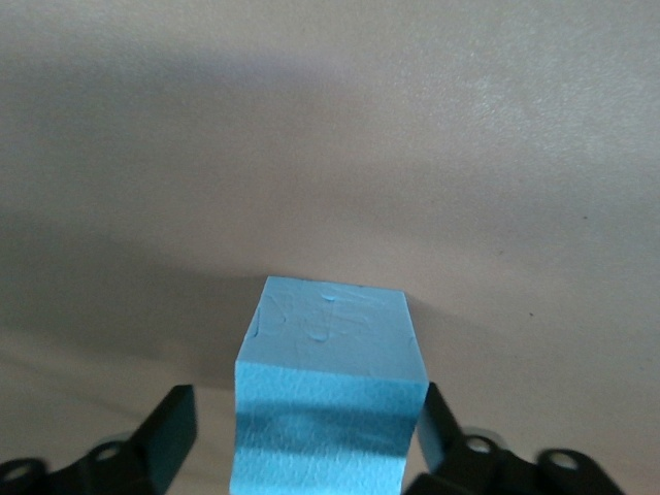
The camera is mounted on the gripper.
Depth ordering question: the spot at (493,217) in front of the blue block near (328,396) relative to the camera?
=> no
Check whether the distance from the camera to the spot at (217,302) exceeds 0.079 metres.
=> yes
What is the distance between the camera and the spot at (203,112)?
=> The picture puts the spot at (203,112) at a depth of 0.150 metres.
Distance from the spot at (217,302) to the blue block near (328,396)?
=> The distance from the blue block near (328,396) to the spot at (217,302) is 0.080 metres.
